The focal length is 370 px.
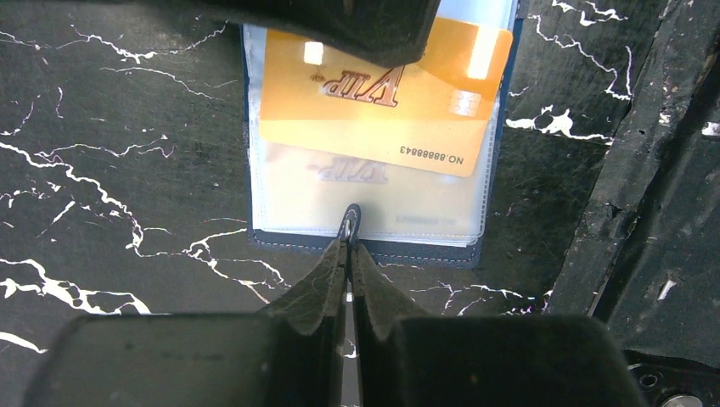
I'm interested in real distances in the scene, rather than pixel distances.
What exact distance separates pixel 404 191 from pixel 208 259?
10.1cm

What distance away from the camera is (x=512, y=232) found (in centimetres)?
16.5

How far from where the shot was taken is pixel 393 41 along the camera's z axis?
10.1 cm

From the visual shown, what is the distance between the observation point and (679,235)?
6.52 inches

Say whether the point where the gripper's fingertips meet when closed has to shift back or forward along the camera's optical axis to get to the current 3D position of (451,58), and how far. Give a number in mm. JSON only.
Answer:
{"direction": "back", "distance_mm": 21}

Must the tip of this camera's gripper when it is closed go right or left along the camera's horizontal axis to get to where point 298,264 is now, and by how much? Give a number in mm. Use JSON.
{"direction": "left", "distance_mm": 24}

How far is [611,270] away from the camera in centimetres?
17.7

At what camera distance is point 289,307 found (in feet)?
0.268

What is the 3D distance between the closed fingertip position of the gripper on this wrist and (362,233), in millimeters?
17

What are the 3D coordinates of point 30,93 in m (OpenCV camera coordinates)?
(-0.139, -0.049, 0.155)

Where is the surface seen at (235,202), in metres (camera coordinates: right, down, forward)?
(-0.054, -0.002, 0.168)

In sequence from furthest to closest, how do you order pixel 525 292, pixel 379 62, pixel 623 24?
pixel 525 292 > pixel 623 24 > pixel 379 62

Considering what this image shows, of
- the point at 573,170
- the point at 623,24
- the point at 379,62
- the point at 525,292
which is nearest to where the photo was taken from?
the point at 379,62

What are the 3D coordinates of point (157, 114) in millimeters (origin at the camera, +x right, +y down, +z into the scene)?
(-83, -39, 155)

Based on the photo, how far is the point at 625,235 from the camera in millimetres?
171

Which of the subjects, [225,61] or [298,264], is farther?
[298,264]

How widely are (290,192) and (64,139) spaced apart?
0.105 meters

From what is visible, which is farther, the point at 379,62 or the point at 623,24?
the point at 623,24

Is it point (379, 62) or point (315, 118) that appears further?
point (315, 118)

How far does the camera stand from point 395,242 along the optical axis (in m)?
0.167

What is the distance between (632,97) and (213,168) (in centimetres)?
17.8

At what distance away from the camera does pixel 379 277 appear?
0.103 meters

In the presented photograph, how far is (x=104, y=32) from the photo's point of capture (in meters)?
0.145

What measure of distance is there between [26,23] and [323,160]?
0.429 feet

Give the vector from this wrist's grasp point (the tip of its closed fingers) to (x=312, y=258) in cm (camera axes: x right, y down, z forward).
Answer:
(-1.7, 0.7, 2.7)

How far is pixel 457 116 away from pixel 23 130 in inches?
7.38
